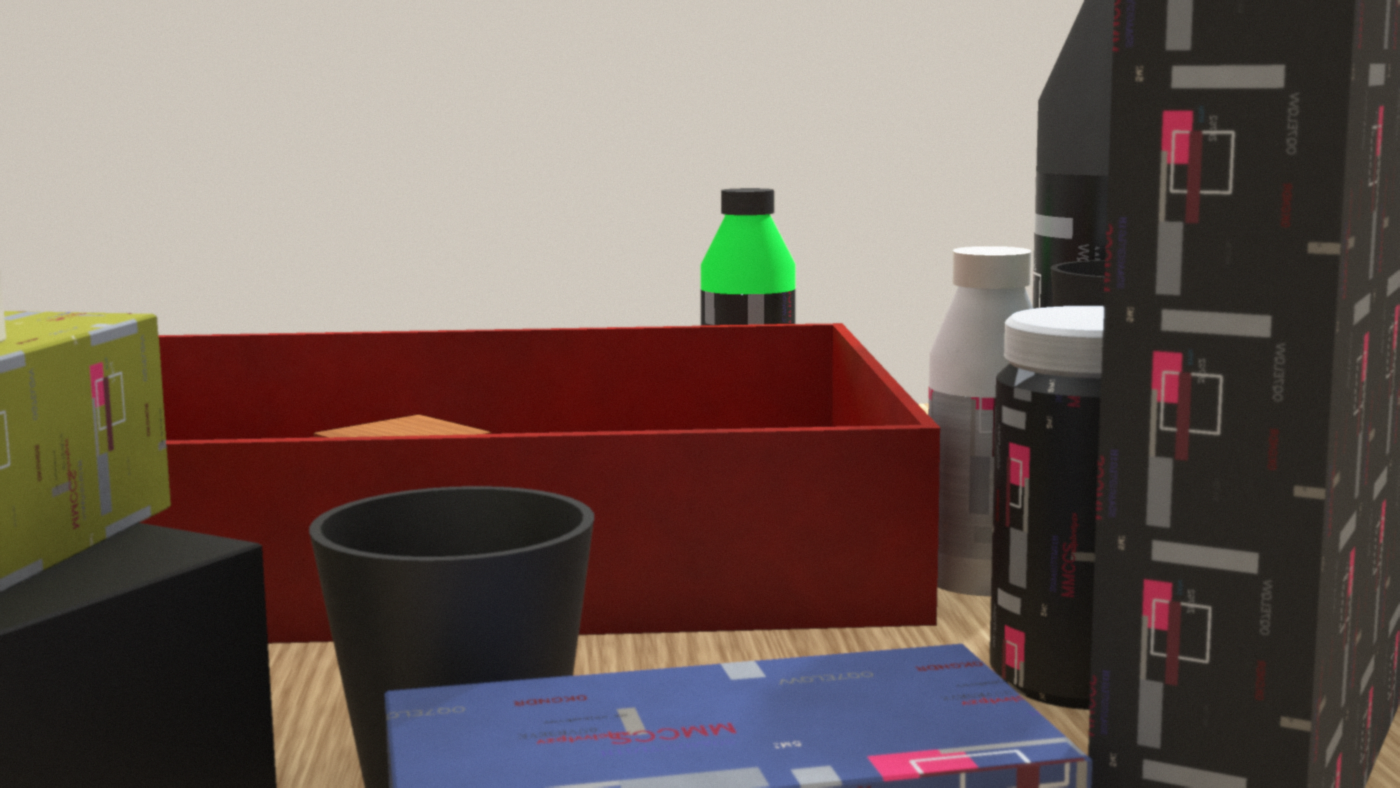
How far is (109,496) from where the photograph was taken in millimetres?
461

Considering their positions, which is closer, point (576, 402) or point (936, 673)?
point (936, 673)

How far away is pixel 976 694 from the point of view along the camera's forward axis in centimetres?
42.6

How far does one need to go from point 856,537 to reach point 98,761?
0.29 meters

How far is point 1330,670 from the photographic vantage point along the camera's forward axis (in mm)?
403

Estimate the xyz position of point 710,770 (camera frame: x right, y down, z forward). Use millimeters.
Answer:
(2, 85, 381)

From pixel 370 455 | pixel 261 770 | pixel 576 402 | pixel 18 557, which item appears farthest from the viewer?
pixel 576 402

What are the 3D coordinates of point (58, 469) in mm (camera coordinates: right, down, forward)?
(-165, 19, 437)

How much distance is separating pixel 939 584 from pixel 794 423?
0.21 m

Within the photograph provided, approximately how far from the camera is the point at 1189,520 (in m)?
0.39

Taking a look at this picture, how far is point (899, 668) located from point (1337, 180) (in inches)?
6.56

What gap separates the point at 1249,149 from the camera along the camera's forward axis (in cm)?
36.9

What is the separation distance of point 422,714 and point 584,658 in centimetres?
18.4

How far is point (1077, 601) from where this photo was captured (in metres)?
0.53

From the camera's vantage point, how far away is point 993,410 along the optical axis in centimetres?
64.9

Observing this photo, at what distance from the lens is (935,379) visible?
663mm

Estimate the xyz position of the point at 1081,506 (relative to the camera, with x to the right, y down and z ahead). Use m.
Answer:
(0.119, 0.035, 0.527)

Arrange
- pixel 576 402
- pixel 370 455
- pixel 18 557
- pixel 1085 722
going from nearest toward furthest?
pixel 18 557 → pixel 1085 722 → pixel 370 455 → pixel 576 402

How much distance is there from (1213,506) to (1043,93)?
51.4 cm

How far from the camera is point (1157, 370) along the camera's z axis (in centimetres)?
38.7

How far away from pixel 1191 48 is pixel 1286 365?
73 millimetres

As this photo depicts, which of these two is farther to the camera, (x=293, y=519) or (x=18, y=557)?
(x=293, y=519)

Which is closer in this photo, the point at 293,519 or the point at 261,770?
the point at 261,770
